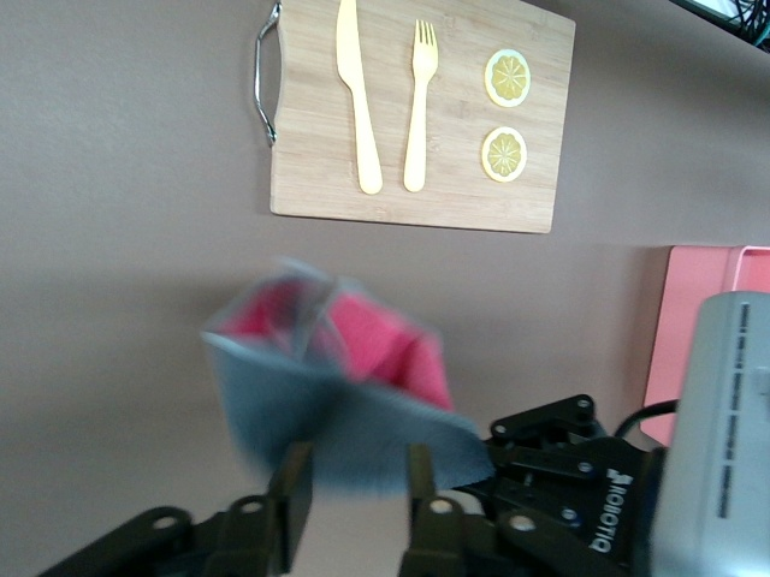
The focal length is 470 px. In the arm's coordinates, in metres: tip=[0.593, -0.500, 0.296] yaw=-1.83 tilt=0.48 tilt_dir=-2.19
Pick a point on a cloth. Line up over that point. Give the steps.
Cloth: pixel (331, 385)
Where the gripper would land: (347, 452)
Offset right in the image ≈ -0.003 m
Offset up in the image ≈ 0.025 m
Image right, in the arm's axes = (cos(yaw), sin(yaw)) = (cos(-1.83), sin(-1.83)) = (-0.256, -0.967)
Image up, in the arm's axes = (-sin(yaw), cos(yaw)) = (0.967, -0.256)
Move = offset right · image right + offset up · image up = -0.003 · (-0.256, -0.967) + 0.025 · (0.967, -0.256) = (0.025, -0.003) m
Target = tip + move = (0.593, -0.500) + (0.025, -0.003) = (0.618, -0.503) m
Length of the move = √(0.025² + (-0.003)²) = 0.025 m
Lined up before moving (within 0.02 m)? 0.025 ≥ 0.02, so no
